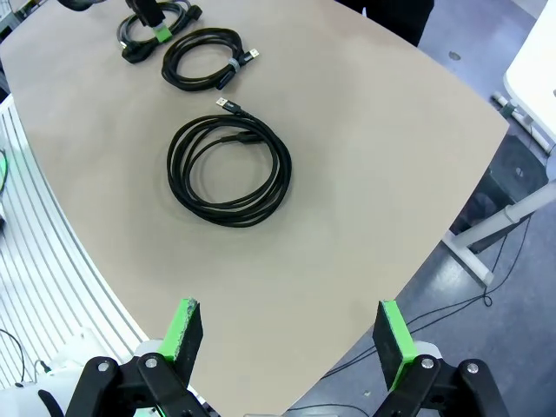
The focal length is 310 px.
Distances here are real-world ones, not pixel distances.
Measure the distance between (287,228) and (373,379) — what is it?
1067mm

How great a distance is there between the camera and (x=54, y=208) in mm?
556

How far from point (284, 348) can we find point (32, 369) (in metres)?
0.57

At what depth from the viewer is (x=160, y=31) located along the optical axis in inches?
16.42

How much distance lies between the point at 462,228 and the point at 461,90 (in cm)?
97.3

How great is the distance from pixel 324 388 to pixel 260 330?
0.99 meters

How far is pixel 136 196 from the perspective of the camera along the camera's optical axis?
0.39 meters

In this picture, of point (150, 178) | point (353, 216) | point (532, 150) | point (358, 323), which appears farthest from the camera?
point (532, 150)

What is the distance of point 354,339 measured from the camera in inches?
12.99

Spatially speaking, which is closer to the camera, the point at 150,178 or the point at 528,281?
the point at 150,178

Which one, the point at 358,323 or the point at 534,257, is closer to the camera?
the point at 358,323

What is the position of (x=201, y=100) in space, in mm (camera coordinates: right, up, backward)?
(-115, 170, -433)

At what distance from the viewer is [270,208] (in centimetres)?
37.0

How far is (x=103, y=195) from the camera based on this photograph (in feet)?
1.30

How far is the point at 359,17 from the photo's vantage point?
0.48m

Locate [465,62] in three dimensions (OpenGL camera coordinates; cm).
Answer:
(116.2, 95.0, -154.9)

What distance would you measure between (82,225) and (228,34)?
0.38 metres

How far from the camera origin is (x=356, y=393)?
111.1cm

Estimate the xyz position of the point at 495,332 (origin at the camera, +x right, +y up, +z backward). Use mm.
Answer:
(998, -539, -1128)

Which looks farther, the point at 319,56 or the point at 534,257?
the point at 534,257

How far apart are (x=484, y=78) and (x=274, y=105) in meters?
1.81

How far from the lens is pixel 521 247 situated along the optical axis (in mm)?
1231

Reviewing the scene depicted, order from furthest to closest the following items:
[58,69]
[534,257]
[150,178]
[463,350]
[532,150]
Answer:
1. [532,150]
2. [534,257]
3. [463,350]
4. [58,69]
5. [150,178]
